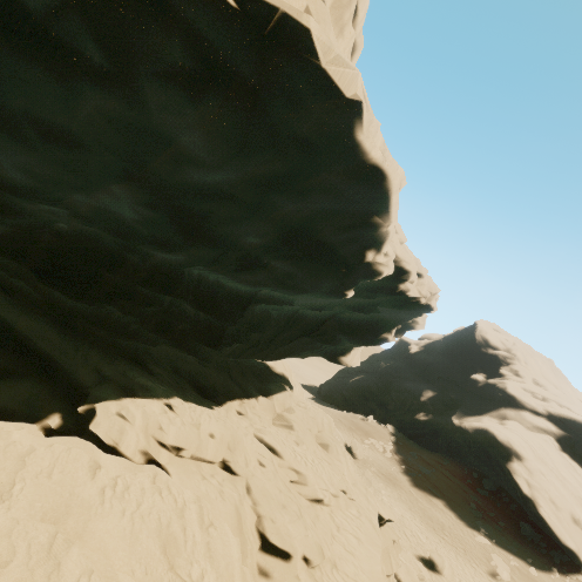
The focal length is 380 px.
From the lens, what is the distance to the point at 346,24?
9173 millimetres

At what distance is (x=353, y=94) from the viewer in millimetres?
4879

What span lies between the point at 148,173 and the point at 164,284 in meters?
4.15

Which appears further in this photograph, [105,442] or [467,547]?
[467,547]

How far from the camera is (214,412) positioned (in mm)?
13376

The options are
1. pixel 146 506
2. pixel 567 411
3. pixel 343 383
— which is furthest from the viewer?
pixel 343 383

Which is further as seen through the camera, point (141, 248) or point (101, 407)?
point (101, 407)

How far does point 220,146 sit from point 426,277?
39.3 feet

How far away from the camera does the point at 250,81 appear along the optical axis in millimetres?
4232

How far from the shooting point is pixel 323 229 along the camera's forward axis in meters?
8.30

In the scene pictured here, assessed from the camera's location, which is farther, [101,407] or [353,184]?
[101,407]

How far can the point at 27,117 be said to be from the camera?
519 centimetres

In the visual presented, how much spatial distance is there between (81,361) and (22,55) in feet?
31.6

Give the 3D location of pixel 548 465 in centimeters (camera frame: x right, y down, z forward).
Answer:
(2380, 1609, 3463)

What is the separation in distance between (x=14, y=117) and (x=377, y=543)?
539 inches

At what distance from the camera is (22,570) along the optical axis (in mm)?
3753

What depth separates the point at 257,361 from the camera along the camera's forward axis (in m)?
24.2

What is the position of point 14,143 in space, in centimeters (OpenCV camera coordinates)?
(-424, -226, 577)

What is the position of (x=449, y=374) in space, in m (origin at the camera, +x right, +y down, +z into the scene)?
(22.10, 11.66, 52.07)

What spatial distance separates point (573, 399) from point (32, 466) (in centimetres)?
6186

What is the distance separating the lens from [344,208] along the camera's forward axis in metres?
7.62

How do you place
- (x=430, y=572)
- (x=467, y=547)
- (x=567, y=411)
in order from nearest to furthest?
(x=430, y=572) → (x=467, y=547) → (x=567, y=411)

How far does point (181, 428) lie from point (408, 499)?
2861 centimetres
